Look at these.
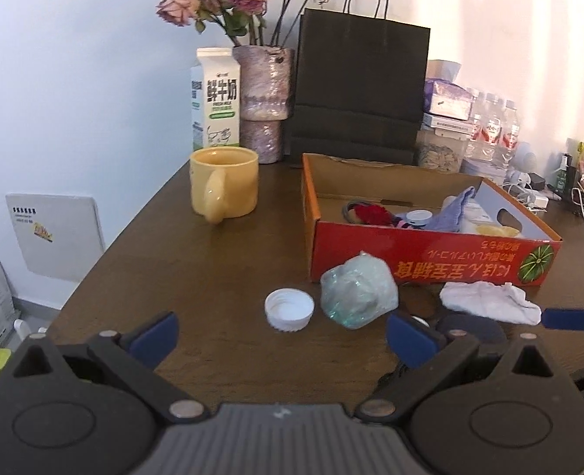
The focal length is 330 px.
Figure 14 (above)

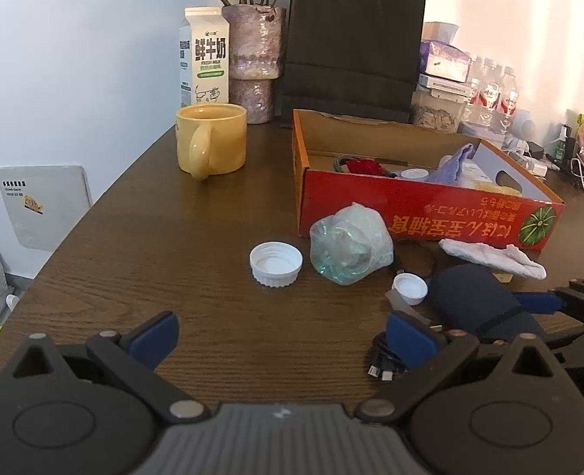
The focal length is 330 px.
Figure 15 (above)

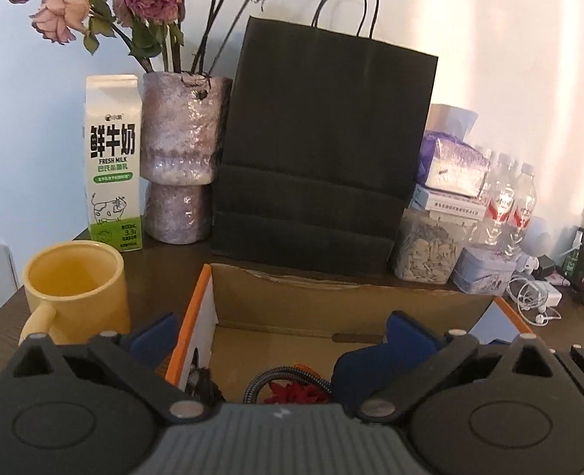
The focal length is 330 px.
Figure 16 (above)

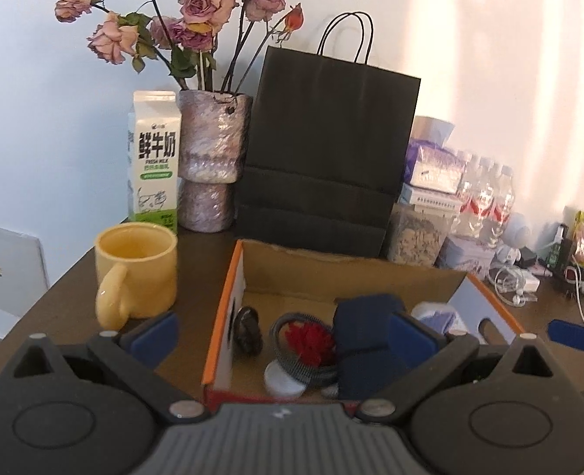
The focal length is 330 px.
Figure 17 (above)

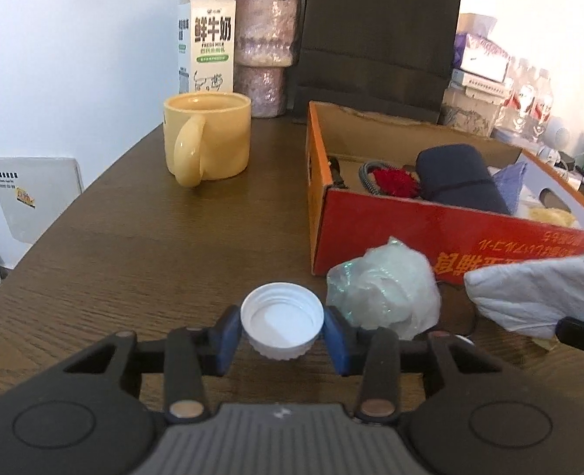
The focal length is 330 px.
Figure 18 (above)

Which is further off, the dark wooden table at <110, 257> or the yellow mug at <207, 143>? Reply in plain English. the yellow mug
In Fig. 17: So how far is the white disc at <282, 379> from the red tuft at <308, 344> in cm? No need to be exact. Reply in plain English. Best guess: 4 cm.
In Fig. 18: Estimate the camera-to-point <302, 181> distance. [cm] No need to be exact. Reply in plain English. It's 35 cm away.
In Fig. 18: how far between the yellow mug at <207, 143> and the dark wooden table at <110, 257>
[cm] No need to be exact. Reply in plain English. 15 cm or so.
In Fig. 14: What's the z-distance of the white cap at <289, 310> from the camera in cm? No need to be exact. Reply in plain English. Its depth is about 27 cm.
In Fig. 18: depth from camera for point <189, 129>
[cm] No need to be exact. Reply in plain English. 27 cm or so.
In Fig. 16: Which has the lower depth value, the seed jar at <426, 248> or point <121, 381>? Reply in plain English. That's point <121, 381>.
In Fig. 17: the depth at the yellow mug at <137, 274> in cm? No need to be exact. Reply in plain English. I'd say 30 cm.
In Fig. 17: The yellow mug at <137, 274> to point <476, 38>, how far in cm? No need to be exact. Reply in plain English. approx 74 cm
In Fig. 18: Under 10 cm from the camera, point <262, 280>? no
